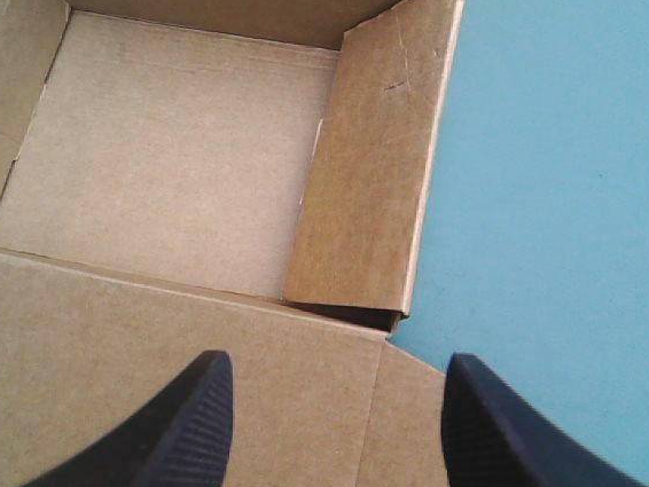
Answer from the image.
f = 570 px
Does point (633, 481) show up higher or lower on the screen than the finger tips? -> Lower.
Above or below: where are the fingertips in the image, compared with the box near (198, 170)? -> Below.
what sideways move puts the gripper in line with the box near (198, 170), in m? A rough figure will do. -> left by 0.09
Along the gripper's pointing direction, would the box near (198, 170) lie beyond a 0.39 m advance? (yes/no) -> No.
